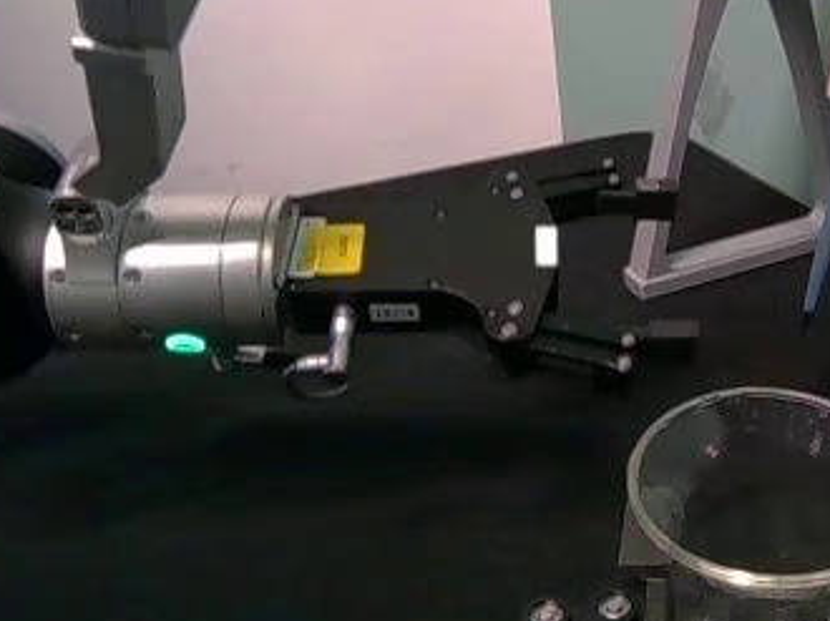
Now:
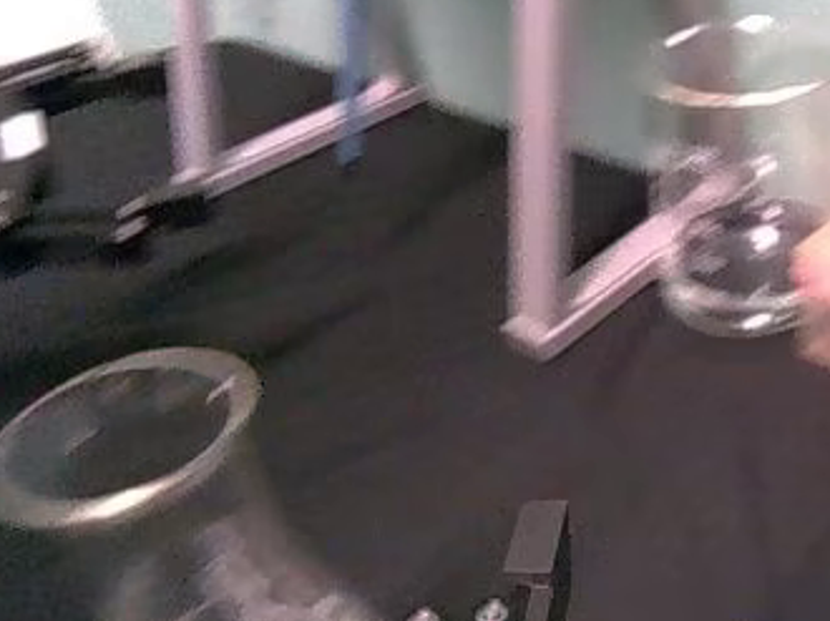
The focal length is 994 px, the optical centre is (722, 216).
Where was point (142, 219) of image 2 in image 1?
[632, 354]
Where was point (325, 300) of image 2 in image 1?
hidden
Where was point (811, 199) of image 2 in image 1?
out of view
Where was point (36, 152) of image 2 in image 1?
[557, 266]
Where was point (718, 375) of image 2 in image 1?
out of view
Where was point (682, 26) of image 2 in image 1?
out of view
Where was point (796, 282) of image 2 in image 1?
out of view
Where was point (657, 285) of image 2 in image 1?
out of view
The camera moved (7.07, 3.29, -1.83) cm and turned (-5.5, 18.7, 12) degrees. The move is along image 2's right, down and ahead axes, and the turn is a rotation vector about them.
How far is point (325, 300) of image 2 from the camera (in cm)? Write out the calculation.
Match in image 1: hidden, so can't triangulate
Estimated depth ≈ 47.9 cm
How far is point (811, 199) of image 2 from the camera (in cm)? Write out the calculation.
Match in image 1: out of view, so can't triangulate
Estimated depth ≈ 41.3 cm
